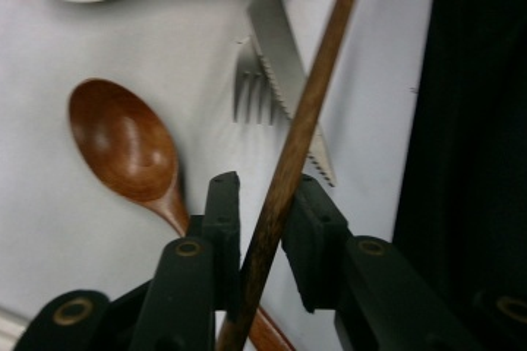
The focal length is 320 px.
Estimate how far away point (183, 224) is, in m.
0.149
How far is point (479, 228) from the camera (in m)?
0.184
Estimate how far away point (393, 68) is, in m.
0.171
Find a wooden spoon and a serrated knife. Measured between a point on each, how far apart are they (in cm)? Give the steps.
Wooden spoon: pixel (123, 139), depth ≈ 14.9 cm
Serrated knife: pixel (274, 40), depth ≈ 15.7 cm
Offset in the image plane ≈ 8.8 cm
Depth offset = 15.7 − 14.9 = 0.8 cm
Straight-line distance = √(offset in the image plane² + depth offset²) = √(8.8² + 0.8²) = 8.8 cm
